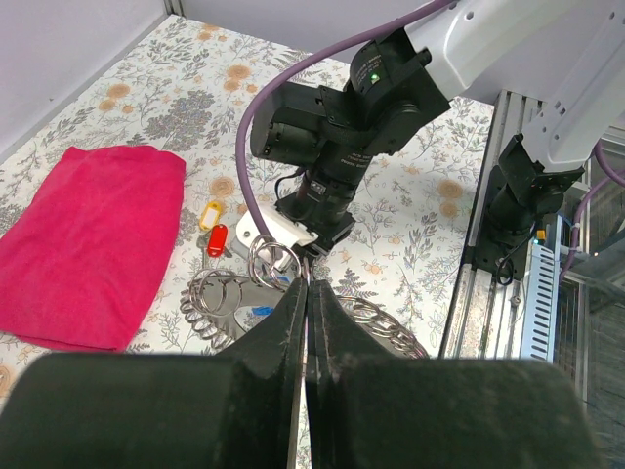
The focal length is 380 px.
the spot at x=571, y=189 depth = 0.62 metres
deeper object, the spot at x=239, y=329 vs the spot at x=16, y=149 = the spot at x=16, y=149
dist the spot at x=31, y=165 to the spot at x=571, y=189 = 0.87 metres
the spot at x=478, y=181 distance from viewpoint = 0.61 metres
